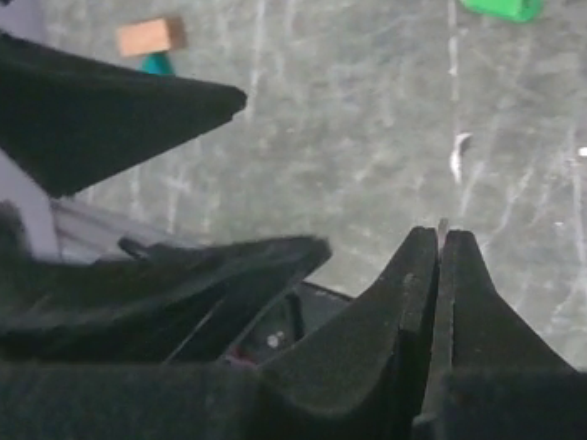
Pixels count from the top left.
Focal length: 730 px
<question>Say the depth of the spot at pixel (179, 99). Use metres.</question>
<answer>0.276 metres</answer>
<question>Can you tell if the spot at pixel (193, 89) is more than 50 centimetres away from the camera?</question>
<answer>no</answer>
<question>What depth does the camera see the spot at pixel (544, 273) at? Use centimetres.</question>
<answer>40.0 centimetres</answer>
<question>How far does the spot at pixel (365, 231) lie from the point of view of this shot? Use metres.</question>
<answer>0.506 metres</answer>
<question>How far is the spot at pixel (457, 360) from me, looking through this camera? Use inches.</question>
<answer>3.1 inches</answer>
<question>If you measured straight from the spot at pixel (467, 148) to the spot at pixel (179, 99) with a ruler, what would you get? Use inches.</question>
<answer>7.8 inches</answer>
